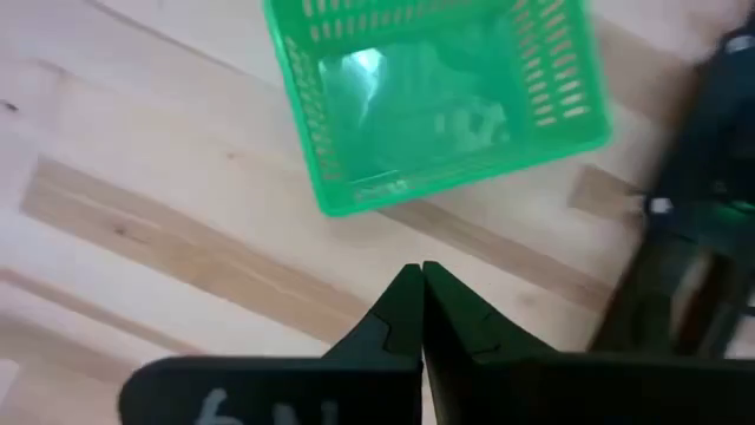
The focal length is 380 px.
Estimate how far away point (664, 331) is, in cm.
23.3
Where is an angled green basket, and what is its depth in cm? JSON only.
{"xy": [446, 95], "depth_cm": 23.9}
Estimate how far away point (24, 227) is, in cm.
22.7
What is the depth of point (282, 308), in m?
0.241
